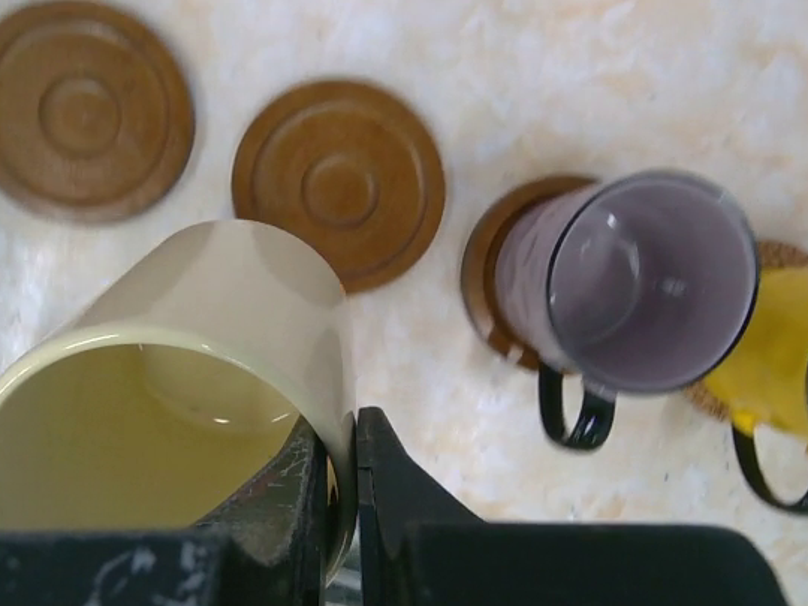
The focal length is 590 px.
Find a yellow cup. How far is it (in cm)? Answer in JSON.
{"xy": [780, 377], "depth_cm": 25.8}
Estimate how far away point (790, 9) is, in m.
0.310
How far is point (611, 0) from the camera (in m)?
0.303
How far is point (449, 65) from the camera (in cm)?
30.3
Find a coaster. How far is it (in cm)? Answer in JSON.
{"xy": [338, 168], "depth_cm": 29.8}
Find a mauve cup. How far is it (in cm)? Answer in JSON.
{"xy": [627, 277], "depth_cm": 31.6}
